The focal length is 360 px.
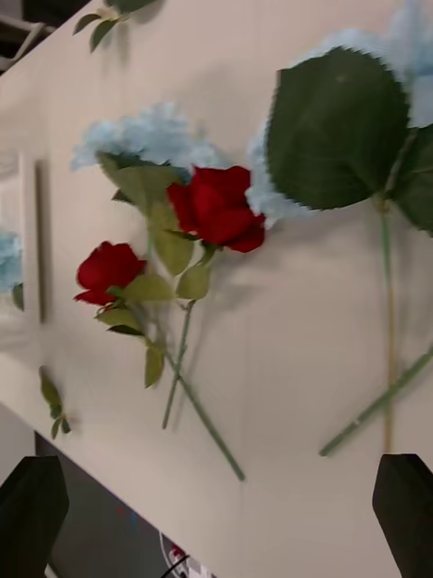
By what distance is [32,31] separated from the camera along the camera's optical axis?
1.151 m

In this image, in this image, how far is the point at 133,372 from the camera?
19.13 inches

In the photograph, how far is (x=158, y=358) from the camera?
44.7 cm

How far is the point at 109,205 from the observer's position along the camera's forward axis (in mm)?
497

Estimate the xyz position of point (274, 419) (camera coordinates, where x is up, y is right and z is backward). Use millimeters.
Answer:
(-124, 60, -340)

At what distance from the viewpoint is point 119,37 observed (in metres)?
0.458

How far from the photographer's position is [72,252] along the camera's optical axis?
0.576 m

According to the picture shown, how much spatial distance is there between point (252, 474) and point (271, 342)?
144 millimetres

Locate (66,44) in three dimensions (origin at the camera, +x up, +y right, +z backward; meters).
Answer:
(0.382, -0.227, -0.545)

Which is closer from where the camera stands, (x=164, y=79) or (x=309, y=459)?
(x=309, y=459)

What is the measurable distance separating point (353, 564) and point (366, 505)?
0.058 m

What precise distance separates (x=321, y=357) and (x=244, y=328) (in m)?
0.082

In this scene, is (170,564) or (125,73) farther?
(170,564)

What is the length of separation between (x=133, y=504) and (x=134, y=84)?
0.578 meters

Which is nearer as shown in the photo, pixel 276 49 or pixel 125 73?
pixel 276 49

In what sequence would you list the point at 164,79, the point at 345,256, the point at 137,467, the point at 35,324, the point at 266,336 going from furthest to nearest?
1. the point at 35,324
2. the point at 137,467
3. the point at 164,79
4. the point at 266,336
5. the point at 345,256

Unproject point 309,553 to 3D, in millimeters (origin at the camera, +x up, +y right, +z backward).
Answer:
(-244, 91, -326)

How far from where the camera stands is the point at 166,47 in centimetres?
40.2

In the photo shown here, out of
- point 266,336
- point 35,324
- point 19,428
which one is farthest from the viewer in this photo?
point 19,428

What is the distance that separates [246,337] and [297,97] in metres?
0.216

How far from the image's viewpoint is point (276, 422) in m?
0.339

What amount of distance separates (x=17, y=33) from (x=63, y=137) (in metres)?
0.899

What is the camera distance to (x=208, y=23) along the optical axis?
0.359 meters
